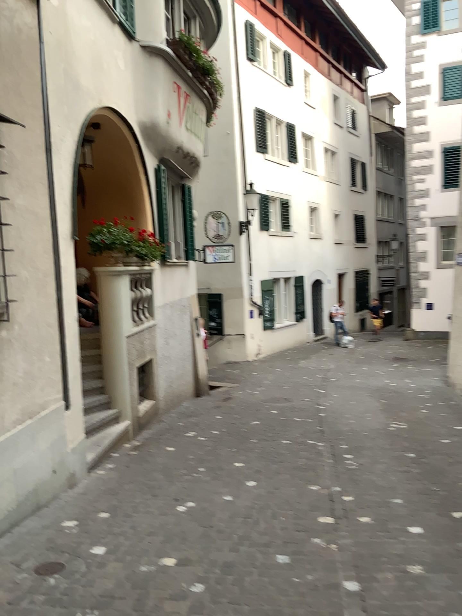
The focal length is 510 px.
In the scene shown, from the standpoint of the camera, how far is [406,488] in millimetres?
4582

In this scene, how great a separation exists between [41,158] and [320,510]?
3684 mm

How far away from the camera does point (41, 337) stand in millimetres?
4367

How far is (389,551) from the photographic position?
135 inches

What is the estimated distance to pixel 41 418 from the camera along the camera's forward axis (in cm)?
429

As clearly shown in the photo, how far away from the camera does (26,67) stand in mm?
4129

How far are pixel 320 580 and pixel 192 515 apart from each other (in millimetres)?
1288

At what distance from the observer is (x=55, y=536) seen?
11.9 ft

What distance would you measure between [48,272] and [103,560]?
242cm

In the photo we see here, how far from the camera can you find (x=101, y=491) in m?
4.55

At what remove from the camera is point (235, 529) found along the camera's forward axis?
3.78 m

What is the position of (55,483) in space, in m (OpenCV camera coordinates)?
(-1.54, 1.54, 4.48)

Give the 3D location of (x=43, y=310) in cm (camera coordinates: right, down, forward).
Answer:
(-162, 4, 442)

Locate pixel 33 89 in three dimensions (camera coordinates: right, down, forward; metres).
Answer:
(-1.62, -1.77, 4.20)

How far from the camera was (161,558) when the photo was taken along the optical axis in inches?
130
